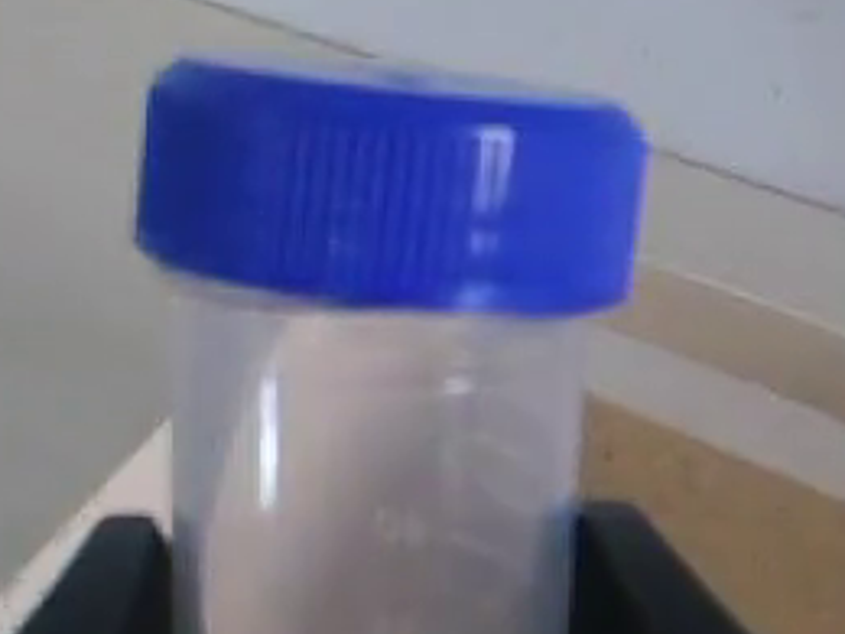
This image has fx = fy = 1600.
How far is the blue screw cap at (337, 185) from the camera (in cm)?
10.5
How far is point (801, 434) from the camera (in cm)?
38.1
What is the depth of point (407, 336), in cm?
10.0
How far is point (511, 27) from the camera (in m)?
0.627
